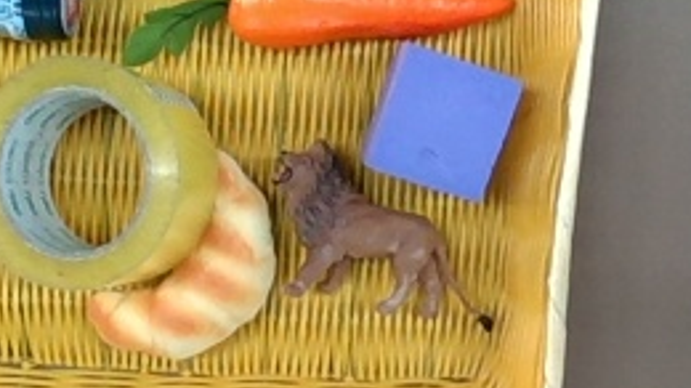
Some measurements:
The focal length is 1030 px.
In a photo editor, should I drag the tape left or right to bring it horizontally closer to the carrot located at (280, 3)? right
Is pulling the purple block located at (445, 112) to the left in the photo a way to move it away from the carrot? no
If the gripper drifted off the purple block located at (445, 112) and ended up over the tape, which way did it drift, right or left? left
With a single light equally far from each, which of the purple block located at (445, 112) or the tape would shade a bigger patch of the surface behind it? the tape
Which one could be packed into the other's tight-fitting case, the purple block located at (445, 112) or the tape? the purple block
